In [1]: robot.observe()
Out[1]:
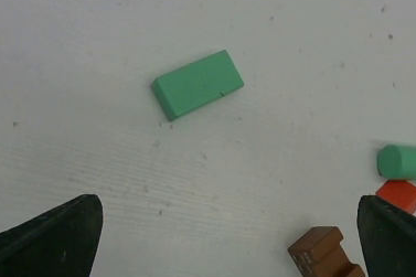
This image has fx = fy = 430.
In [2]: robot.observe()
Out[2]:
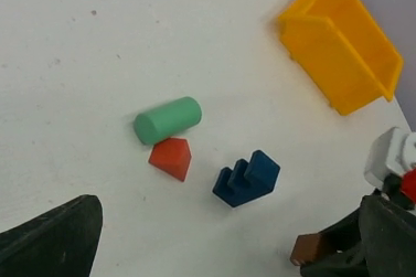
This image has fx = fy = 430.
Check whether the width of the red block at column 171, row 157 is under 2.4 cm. No.
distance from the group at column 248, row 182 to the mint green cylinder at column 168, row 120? 9.2 cm.
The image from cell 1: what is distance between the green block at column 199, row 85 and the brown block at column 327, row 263 15.3 cm.
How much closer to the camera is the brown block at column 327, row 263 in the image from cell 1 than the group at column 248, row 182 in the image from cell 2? 9.5 cm.
